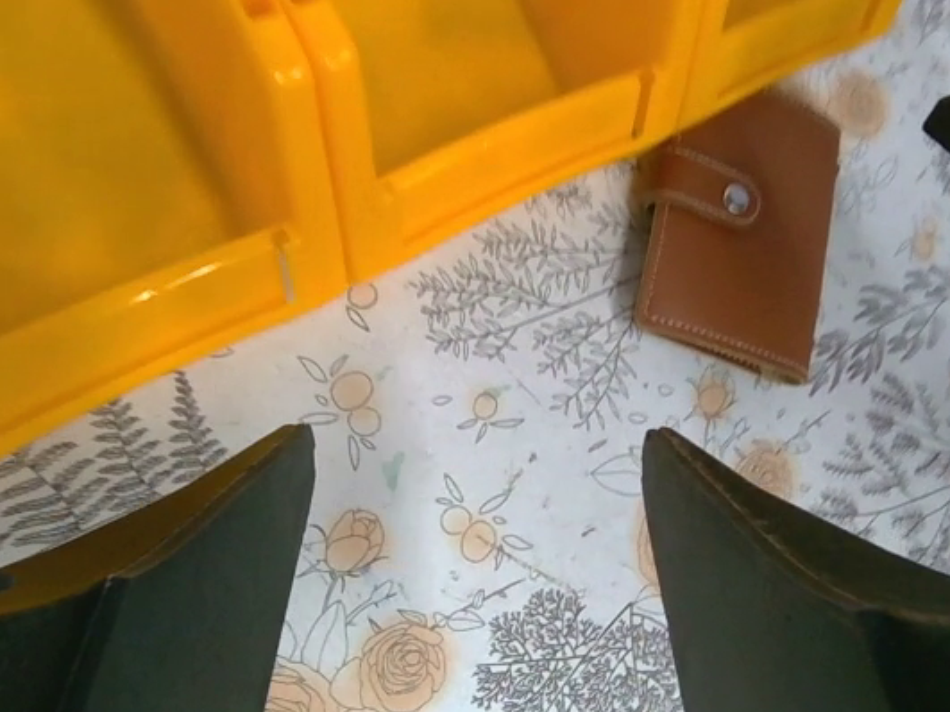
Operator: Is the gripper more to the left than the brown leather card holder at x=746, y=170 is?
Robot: yes
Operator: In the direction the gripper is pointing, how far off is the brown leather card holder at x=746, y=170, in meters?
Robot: around 0.143 meters
